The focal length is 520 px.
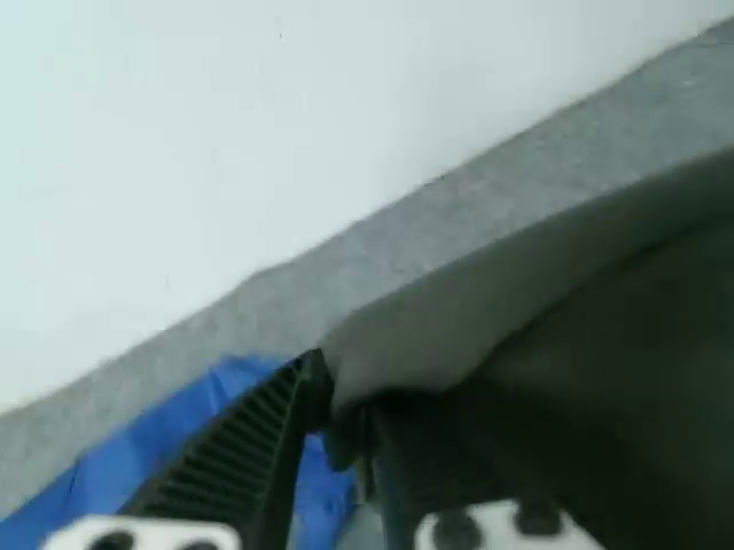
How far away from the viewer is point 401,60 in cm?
41.8

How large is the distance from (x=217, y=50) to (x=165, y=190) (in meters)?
0.12

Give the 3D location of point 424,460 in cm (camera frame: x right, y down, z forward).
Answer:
(1.1, 3.3, 9.3)

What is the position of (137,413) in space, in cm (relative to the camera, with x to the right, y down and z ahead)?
(-20.1, 12.1, 45.8)

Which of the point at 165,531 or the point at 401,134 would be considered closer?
the point at 165,531

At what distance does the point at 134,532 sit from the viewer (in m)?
0.07

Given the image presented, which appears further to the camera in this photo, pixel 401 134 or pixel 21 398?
pixel 21 398

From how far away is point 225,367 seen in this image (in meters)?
0.40

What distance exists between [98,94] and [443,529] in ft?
1.30

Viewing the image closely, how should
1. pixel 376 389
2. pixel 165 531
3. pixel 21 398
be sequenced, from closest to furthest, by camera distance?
pixel 165 531 < pixel 376 389 < pixel 21 398

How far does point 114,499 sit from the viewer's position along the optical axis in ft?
1.12

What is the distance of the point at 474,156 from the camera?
484mm

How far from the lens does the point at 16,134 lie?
0.37m

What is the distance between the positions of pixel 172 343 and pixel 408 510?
1.502ft

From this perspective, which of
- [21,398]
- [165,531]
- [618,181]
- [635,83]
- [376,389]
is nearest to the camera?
[165,531]

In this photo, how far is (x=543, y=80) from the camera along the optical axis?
464 mm

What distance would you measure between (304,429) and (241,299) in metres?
0.39

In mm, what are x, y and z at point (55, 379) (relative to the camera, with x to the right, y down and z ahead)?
(-319, 107, 535)

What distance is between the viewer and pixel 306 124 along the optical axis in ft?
1.41

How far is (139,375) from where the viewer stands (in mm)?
487

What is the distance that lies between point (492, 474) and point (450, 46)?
1.324 feet

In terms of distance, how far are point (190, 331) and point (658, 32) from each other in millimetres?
505

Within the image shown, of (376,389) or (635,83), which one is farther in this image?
(635,83)
